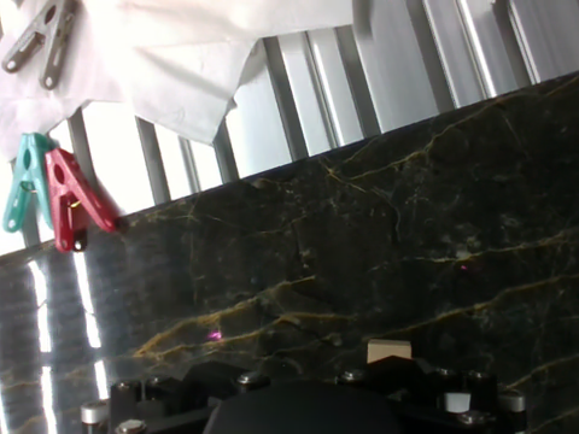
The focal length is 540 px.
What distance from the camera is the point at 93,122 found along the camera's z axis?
315 millimetres

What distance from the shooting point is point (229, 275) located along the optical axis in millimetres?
288

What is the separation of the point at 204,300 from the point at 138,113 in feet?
0.363

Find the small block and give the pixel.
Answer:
[389,351]

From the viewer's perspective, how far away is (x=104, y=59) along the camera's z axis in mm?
313

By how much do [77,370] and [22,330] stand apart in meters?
0.040

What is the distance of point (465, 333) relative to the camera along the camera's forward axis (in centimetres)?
26.1

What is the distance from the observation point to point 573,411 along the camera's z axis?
0.248m

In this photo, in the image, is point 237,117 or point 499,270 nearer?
point 499,270

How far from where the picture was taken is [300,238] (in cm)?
28.2

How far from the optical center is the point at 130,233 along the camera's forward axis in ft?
0.991

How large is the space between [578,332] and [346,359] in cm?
11.0

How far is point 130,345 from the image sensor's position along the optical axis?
0.967 ft

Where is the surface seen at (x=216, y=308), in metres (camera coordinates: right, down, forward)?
(-0.038, 0.048, 0.287)

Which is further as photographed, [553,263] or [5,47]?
[5,47]

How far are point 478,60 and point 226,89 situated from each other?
0.133m

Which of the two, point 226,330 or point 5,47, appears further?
point 5,47

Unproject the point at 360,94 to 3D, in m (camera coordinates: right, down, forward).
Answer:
(0.037, -0.064, 0.285)
